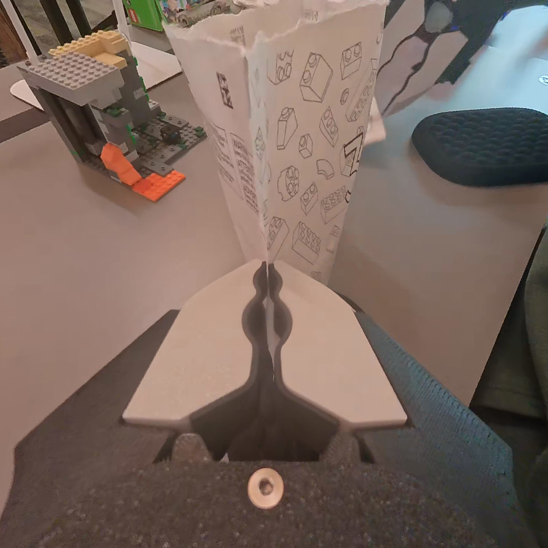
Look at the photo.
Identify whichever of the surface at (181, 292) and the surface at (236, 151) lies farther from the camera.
surface at (181, 292)
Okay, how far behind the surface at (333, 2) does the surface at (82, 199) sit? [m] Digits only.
0.213
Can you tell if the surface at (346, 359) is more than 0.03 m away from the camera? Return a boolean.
true
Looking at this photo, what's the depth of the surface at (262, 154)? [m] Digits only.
0.105
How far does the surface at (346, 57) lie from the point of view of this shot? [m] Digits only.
0.113
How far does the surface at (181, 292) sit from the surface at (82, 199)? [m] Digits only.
0.167
